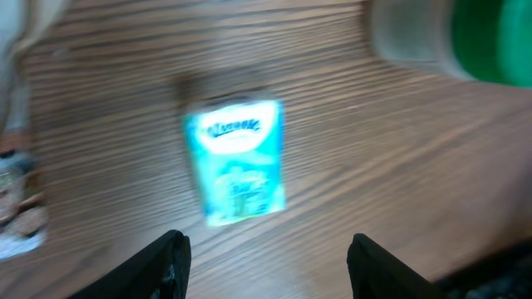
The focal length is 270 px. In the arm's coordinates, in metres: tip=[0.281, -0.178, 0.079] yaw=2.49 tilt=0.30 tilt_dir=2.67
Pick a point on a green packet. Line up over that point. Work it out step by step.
Green packet: at (233, 129)
Going straight down, the gripper lands at: (232, 168)
Gap right in the image ≈ 0.002 m
Gap up in the image ≈ 0.023 m
Image right, in the arm's axes = (cos(yaw), sin(yaw)) = (cos(2.49), sin(2.49)) = (-0.795, 0.606)
Image up, in the arm's axes = (-sin(yaw), cos(yaw)) = (-0.606, -0.795)
Move = gap right · image right + gap up · image up = 0.002 · (-0.795, 0.606) + 0.023 · (-0.606, -0.795) = (-0.016, -0.017) m
Goal = tip + move = (0.281, -0.178) + (-0.016, -0.017) = (0.265, -0.195) m
Distance to move = √((-0.016)² + (-0.017)²) = 0.023 m
Lined up already (within 0.02 m)? 0.023 ≥ 0.02, so no
